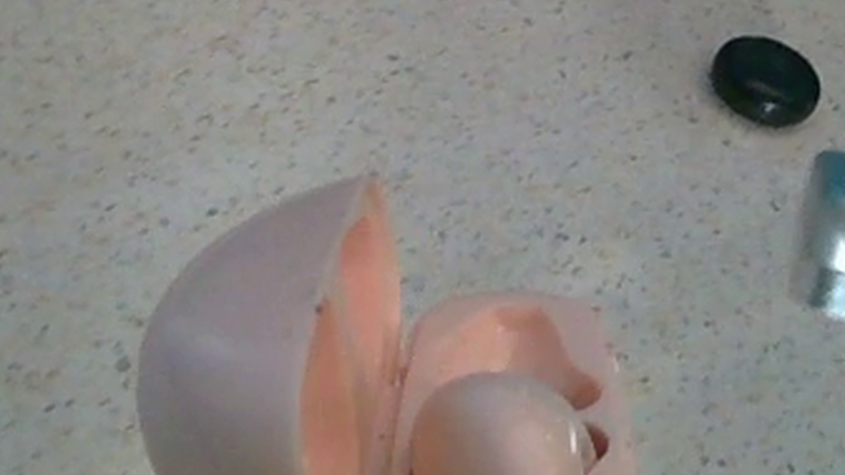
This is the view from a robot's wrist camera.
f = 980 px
Query: By the rule that equal-sized things look smaller with distance, which of two equal-sized objects at these positions would seem largest, the seated earbud seen at (x=504, y=453) or the black puck?
A. the black puck
B. the seated earbud
Result: B
Query: If the camera's view of one object were obstructed by the other after lining them up, which would be doing the obstructing, the black puck or the seated earbud seen at (x=504, y=453)?
A. the black puck
B. the seated earbud
Result: B
Query: Is it a mistake to try to cover the black puck with a cloth cut exactly to the outline of the seated earbud seen at (x=504, y=453)?
A. no
B. yes
Result: B
Query: Suppose the robot's fingers can barely span the black puck. Would they span the seated earbud seen at (x=504, y=453)?
A. no
B. yes
Result: B
Query: After rotating this photo by 360 degrees, is the seated earbud seen at (x=504, y=453) to the left or right of the black puck?
A. left
B. right
Result: A
Query: The black puck lands on which side, right or left, if the image is flipped side-to-side?
A. right
B. left
Result: B
